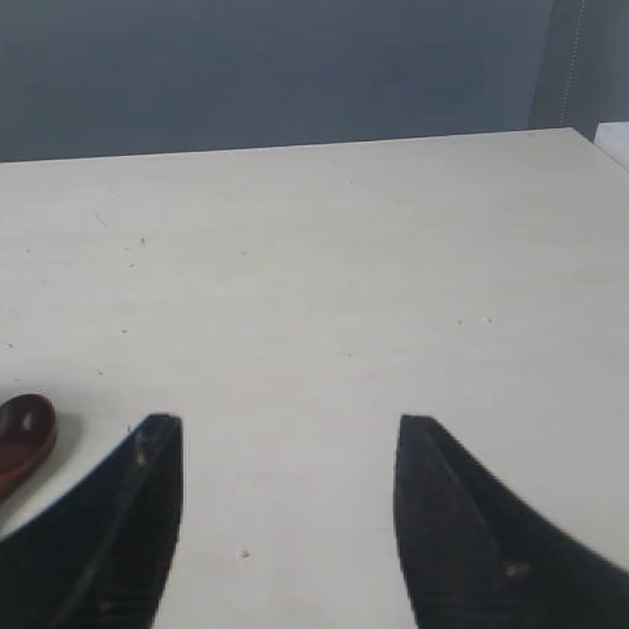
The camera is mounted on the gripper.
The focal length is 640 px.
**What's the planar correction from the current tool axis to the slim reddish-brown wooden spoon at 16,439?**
13.9cm left and 11.6cm down

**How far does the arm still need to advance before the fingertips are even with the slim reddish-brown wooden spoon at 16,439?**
18.3cm

